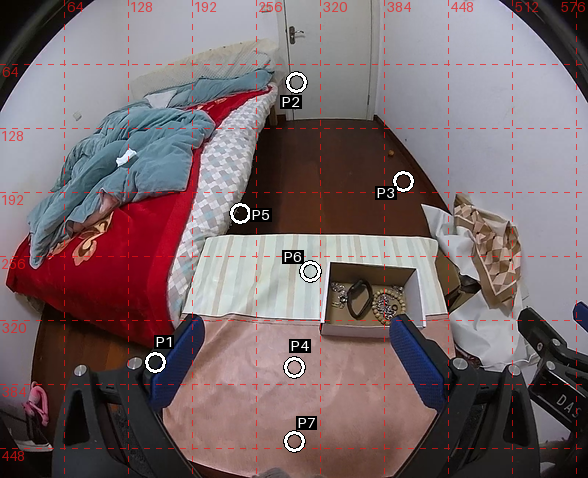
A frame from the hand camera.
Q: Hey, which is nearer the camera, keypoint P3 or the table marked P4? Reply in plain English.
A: Depth-wise, of keypoint P3 and the table marked P4, the nearer is the table marked P4.
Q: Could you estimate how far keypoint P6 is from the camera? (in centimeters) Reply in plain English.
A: Keypoint P6 is at a depth of 48 centimeters.
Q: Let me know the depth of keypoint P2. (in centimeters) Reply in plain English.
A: Keypoint P2 lies at roughly 175 centimeters from the camera.
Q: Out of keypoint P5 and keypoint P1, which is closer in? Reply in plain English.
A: Of keypoint P5 and keypoint P1, the camera is closer to keypoint P1.
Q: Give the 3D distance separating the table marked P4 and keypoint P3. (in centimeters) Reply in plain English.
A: The 3D distance between the table marked P4 and keypoint P3 comes to 144 centimeters.
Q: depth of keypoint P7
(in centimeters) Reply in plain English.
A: The z-distance from the camera to keypoint P7 is 28 centimeters.
